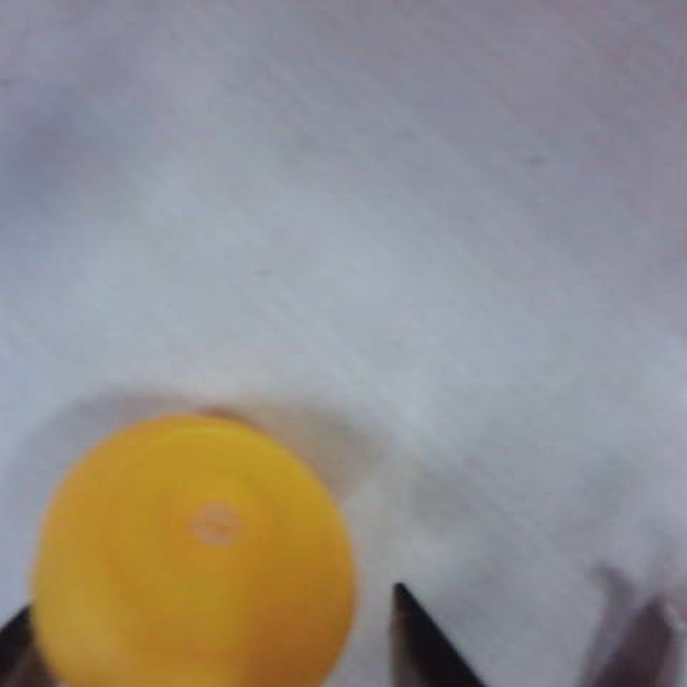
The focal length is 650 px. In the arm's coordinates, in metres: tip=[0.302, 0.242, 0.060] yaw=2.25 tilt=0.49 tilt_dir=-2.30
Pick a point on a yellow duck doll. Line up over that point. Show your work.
Yellow duck doll: at (195, 550)
Spot straight below the gripper: (232, 594)
Offset right in the picture ≈ -0.004 m
Offset up in the picture ≈ 0.010 m
Picture right, in the arm's axes = (cos(yaw), sin(yaw)) = (cos(2.25), sin(2.25)) = (-0.628, 0.778)
Picture up, in the arm's axes = (-sin(yaw), cos(yaw)) = (-0.778, -0.628)
Move = offset right × picture right + offset up × picture up = -0.004 × (-0.628, 0.778) + 0.010 × (-0.778, -0.628) = (-0.005, -0.009) m
New position = tip + move = (0.302, 0.242) + (-0.005, -0.009) = (0.297, 0.233) m
Distance to move = √((-0.005)² + (-0.009)²) = 0.010 m
Lined up already (within 0.02 m)? 0.010 < 0.02, so yes
